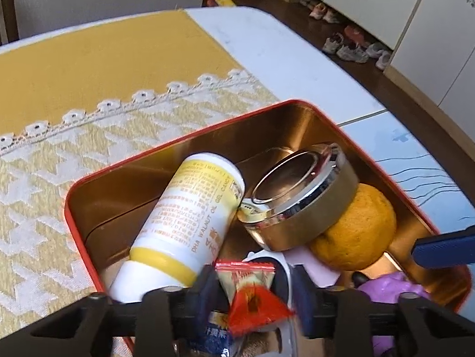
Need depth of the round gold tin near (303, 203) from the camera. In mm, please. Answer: 175 mm
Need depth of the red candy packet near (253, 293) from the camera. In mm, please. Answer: 134 mm
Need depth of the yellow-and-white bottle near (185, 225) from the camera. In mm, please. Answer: 170 mm
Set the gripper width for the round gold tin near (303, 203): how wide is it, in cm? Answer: 7.0 cm
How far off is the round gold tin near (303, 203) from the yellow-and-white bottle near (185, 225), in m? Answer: 0.062 m
